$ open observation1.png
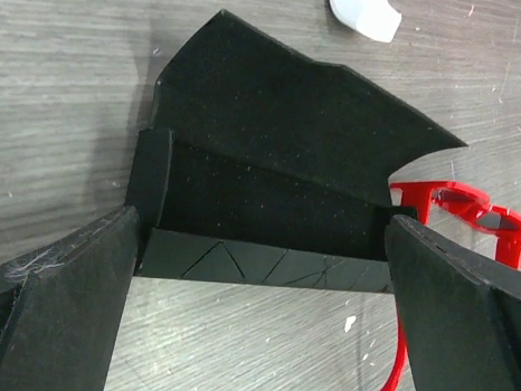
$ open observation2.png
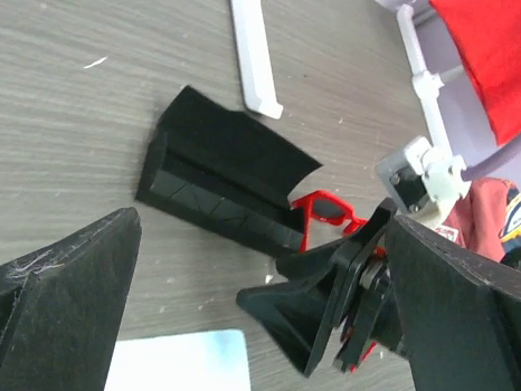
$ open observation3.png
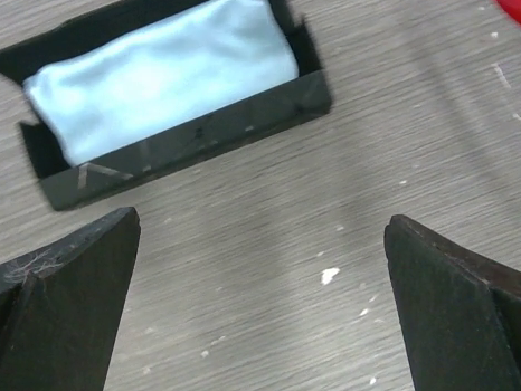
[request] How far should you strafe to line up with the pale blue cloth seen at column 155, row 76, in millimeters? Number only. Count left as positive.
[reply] +60
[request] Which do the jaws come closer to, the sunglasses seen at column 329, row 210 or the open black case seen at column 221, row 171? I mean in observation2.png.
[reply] open black case
